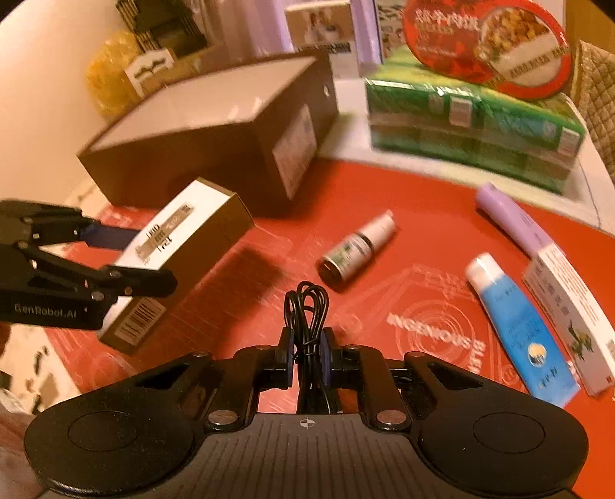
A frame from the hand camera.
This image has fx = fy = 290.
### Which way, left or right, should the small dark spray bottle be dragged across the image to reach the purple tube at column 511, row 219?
right

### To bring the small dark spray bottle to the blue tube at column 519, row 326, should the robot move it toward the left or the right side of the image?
right

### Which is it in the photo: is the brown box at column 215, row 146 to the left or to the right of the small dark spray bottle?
left

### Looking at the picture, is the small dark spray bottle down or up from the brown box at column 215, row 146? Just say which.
down

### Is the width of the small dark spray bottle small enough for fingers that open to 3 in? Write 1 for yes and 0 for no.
1

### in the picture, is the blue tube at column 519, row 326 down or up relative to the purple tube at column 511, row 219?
down

